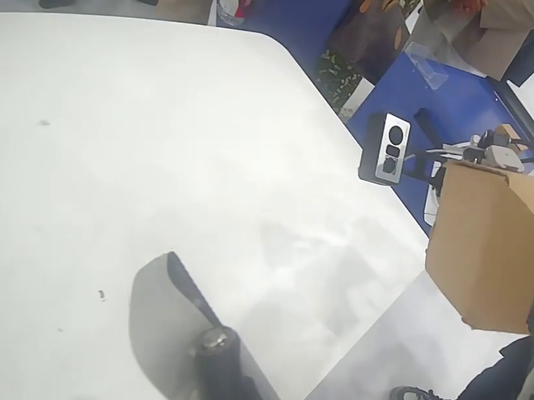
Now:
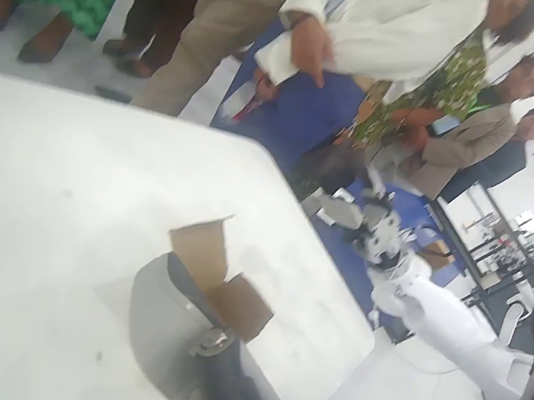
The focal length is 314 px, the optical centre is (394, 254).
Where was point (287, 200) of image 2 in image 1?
[312, 98]
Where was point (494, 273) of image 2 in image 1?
out of view
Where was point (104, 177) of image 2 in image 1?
[82, 94]
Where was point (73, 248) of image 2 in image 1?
[55, 177]
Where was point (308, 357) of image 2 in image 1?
[349, 273]
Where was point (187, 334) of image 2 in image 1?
on the gripper
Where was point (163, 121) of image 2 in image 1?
[147, 21]
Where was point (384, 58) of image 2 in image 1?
out of view
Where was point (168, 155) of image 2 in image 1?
[156, 59]
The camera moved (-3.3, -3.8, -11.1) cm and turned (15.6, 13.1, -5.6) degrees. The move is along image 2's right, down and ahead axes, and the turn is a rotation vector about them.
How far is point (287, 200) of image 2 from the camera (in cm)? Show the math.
In image 1: (312, 98)
Lens distortion: small
With the camera's turn undone = (312, 98) rotated by (-15.6, -13.1, 5.6) degrees = (253, 176)
Disparity in x = 253 - 287 = -34 px
Pixels from centre = 253 - 394 = -141 px
Depth = (focal length * move right - pixels from centre * move ahead) / disparity = (314 * (-3.3) - (-141) * (-11.1)) / (-34) = (-1036.2 - 1565.1) / (-34) = -2601.3 / (-34) = 76.5 cm
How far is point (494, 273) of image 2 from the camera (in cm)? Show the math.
In image 1: out of view, so can't triangulate
Estimated depth: about 204.4 cm
